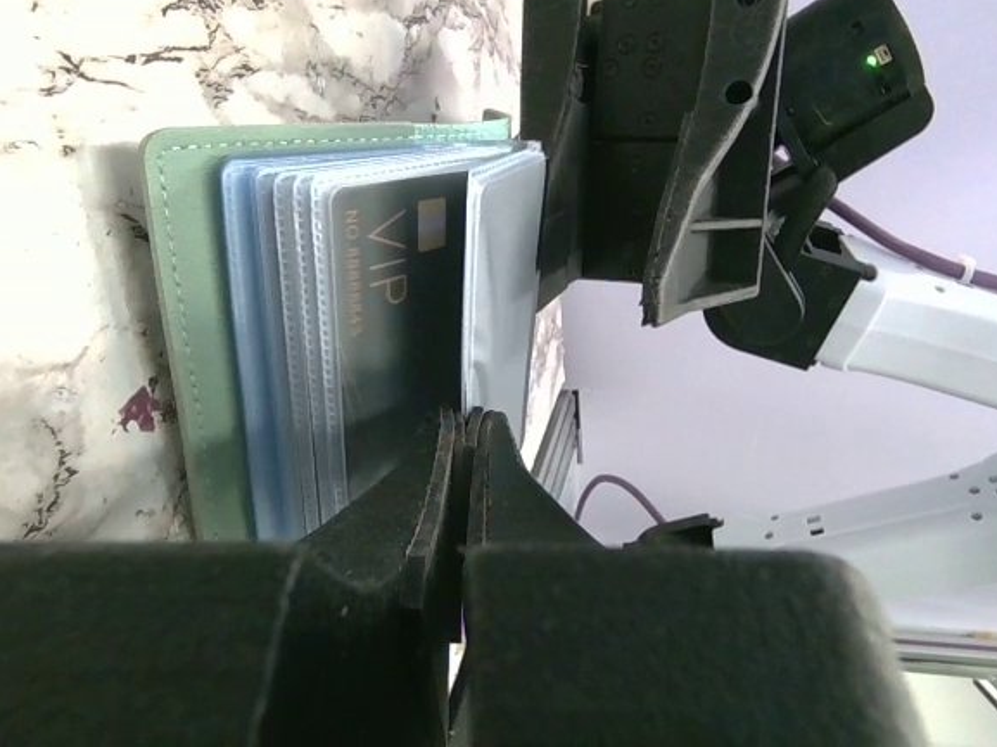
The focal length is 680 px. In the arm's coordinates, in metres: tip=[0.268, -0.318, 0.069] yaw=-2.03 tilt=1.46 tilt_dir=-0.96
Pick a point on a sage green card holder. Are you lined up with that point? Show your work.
Sage green card holder: at (180, 158)
Spot straight below the gripper: (237, 429)
Error right in the image ≈ -0.050 m
Error up in the image ≈ 0.044 m
Image right, in the arm's axes = (cos(yaw), sin(yaw)) = (cos(-2.03), sin(-2.03)) = (-0.443, -0.896)
Image up, in the arm's axes = (-sin(yaw), cos(yaw)) = (0.896, -0.443)
Move = error right × image right + error up × image up = -0.050 × (-0.443, -0.896) + 0.044 × (0.896, -0.443) = (0.062, 0.025) m
Target = tip + move = (0.268, -0.318) + (0.062, 0.025) = (0.330, -0.293) m
Length of the move = √(0.062² + 0.025²) = 0.067 m
Lined up (within 0.02 m)? 0.067 ≥ 0.02, so no
